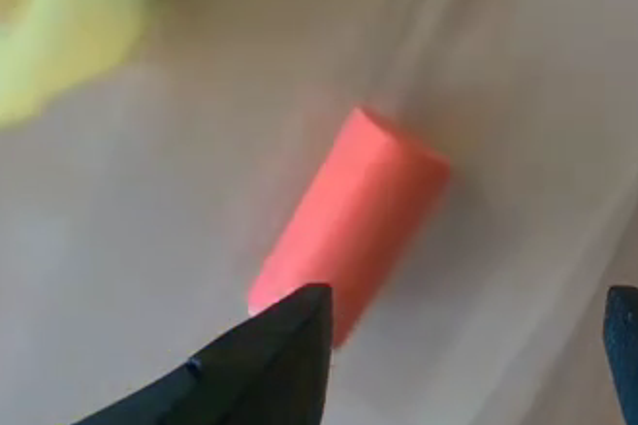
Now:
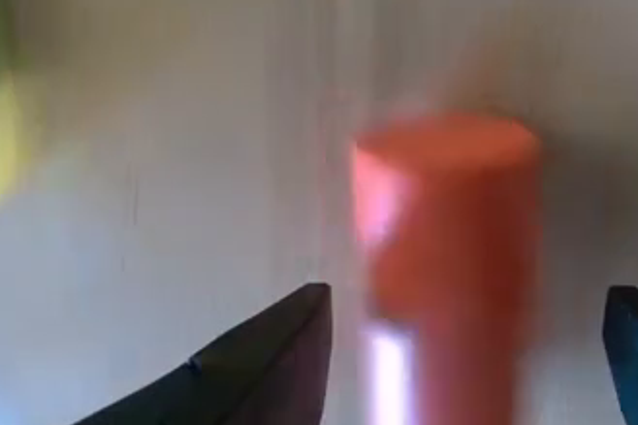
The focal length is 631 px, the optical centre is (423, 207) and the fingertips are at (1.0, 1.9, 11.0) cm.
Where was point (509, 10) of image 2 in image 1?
[482, 88]
